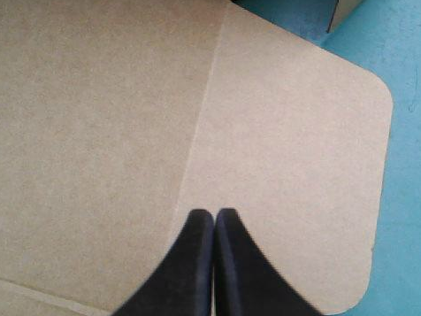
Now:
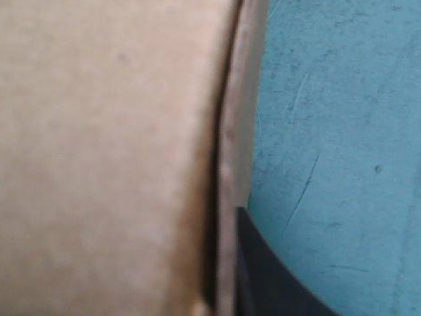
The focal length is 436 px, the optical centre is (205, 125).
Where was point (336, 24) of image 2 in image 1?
out of view
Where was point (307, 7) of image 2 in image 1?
out of view
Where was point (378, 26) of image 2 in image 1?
out of view
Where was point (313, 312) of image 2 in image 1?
on the gripper
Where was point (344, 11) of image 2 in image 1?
out of view
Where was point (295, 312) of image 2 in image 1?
on the gripper
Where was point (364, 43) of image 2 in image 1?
out of view
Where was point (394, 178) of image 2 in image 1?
out of view
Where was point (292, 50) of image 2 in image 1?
out of view
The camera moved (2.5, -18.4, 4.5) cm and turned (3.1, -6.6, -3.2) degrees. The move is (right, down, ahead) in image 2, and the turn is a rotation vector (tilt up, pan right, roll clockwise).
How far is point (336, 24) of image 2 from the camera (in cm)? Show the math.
Same point in image 1: out of view, so can't triangulate
Depth by eye ≈ 27.4 cm
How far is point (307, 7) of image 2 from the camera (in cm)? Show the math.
Same point in image 1: out of view, so can't triangulate
Depth by eye ≈ 28.1 cm
